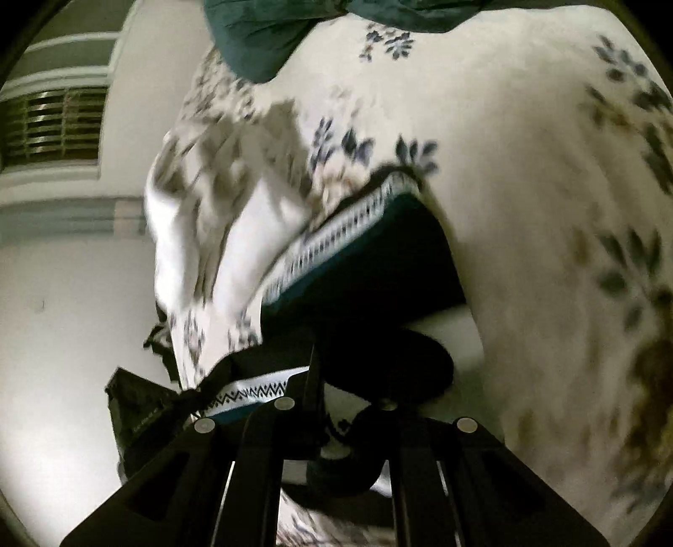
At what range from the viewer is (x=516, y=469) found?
42mm

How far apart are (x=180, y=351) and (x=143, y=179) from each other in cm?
140.3

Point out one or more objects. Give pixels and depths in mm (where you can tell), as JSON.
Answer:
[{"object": "floral bedsheet", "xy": [525, 211], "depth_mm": 128}, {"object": "louvred vent", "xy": [54, 126]}]

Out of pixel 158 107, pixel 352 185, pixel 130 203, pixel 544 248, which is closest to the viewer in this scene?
pixel 544 248

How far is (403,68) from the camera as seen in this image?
179mm

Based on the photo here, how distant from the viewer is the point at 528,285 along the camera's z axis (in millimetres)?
129

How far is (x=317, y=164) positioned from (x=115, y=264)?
220.6 cm

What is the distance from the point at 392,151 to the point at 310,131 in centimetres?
12.2

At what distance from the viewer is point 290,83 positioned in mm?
291

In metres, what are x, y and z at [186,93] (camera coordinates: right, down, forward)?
(-0.800, -1.023, 0.936)

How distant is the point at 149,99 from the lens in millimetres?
847

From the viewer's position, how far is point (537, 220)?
4.81 inches

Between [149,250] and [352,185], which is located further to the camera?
[149,250]

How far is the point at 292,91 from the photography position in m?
0.286

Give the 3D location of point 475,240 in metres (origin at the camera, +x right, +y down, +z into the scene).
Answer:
(0.095, -0.029, 0.155)

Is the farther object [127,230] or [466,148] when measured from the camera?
[127,230]

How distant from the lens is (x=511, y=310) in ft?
0.448

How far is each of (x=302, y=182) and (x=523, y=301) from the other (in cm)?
23.4
